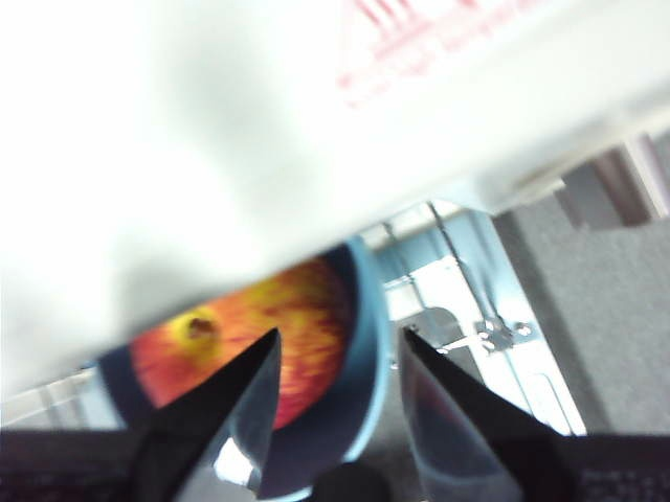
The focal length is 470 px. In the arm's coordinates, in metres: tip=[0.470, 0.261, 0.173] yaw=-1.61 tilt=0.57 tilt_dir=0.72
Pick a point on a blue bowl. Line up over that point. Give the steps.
Blue bowl: pixel (331, 434)
Where the gripper would land: (372, 329)
Offset right in the image ≈ -0.013 m
Offset up in the image ≈ -0.036 m
Image right, in the arm's axes = (cos(yaw), sin(yaw)) = (cos(-1.61), sin(-1.61)) = (-0.039, -0.999)
Image up, in the arm's axes = (-sin(yaw), cos(yaw)) = (0.999, -0.039)
Move = offset right × image right + offset up × image up = -0.013 × (-0.039, -0.999) + (-0.036) × (0.999, -0.039) = (-0.035, 0.014) m
Target = tip + move = (0.470, 0.261) + (-0.035, 0.014) = (0.435, 0.275) m
Distance to move = √((-0.035)² + 0.014²) = 0.038 m
Lined up before moving (within 0.02 m)? 0.038 ≥ 0.02, so no
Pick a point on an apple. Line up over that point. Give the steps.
Apple: pixel (304, 302)
Where the gripper would land: (372, 329)
Offset right in the image ≈ -0.021 m
Offset up in the image ≈ 0.008 m
Image right, in the arm's axes = (cos(yaw), sin(yaw)) = (cos(-1.61), sin(-1.61)) = (-0.039, -0.999)
Image up, in the arm's axes = (-sin(yaw), cos(yaw)) = (0.999, -0.039)
Move = offset right × image right + offset up × image up = -0.021 × (-0.039, -0.999) + 0.008 × (0.999, -0.039) = (0.009, 0.021) m
Target = tip + move = (0.470, 0.261) + (0.009, 0.021) = (0.479, 0.282) m
Distance to move = √(0.009² + 0.021²) = 0.023 m
Lined up before moving (within 0.02 m)? 0.023 ≥ 0.02, so no
